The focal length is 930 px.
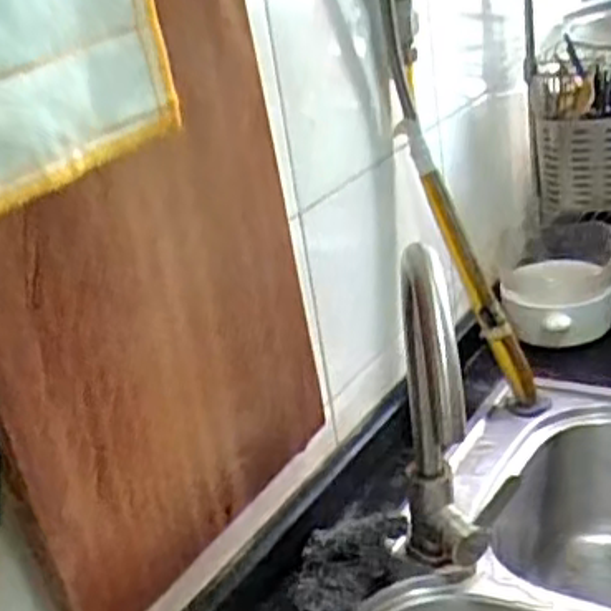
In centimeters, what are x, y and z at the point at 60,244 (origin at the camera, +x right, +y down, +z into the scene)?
(-14.8, -3.7, 56.7)

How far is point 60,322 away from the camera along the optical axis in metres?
0.573

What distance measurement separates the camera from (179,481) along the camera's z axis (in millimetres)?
680

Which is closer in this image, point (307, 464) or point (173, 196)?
point (173, 196)

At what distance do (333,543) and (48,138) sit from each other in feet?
1.952

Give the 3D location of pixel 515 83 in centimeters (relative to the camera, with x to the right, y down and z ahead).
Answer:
(39.6, -41.7, 174.4)

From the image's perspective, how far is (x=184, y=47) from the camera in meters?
0.702

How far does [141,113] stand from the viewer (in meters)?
0.447

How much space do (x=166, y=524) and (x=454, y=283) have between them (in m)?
0.638

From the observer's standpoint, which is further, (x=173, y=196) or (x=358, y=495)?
(x=358, y=495)

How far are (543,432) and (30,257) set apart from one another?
2.487ft

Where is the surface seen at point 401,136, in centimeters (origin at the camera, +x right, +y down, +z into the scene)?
(11.4, -20.0, 110.2)

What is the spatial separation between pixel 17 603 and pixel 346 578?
13.23 inches

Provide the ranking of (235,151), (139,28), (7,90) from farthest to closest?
(235,151) → (139,28) → (7,90)

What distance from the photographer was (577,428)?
1.133 meters

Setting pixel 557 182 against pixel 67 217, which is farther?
pixel 557 182

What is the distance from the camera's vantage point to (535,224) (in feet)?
4.676

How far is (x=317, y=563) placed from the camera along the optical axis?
87.4 cm

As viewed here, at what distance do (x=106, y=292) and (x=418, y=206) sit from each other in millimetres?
613

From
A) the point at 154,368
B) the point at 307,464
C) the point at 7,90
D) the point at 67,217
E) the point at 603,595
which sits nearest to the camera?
the point at 7,90

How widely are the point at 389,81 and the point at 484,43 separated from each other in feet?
2.426

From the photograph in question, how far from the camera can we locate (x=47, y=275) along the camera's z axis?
0.560m

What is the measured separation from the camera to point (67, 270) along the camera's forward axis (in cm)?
57.3
